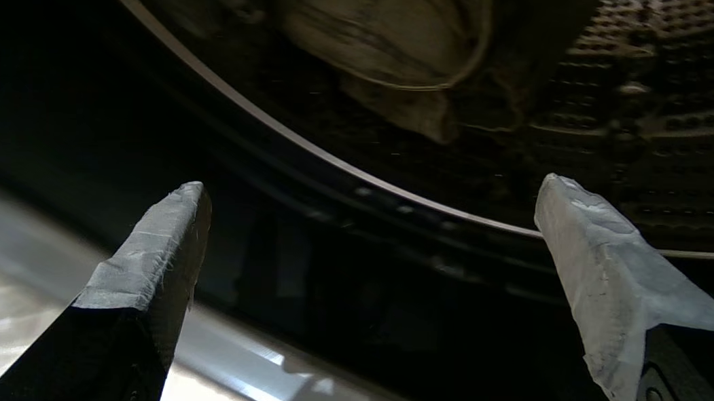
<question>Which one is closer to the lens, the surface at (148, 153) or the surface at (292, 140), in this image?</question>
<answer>surface at (148, 153)</answer>
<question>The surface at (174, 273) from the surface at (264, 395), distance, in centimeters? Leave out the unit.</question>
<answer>17.8</answer>
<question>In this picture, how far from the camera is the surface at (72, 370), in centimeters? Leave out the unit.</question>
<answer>6.3</answer>
